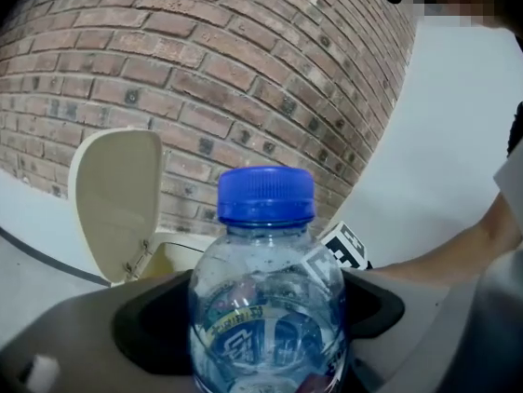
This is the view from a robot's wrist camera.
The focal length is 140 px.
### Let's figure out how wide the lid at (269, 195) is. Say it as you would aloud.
three centimetres

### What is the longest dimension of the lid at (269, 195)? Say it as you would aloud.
six centimetres

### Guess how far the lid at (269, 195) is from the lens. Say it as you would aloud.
eight centimetres

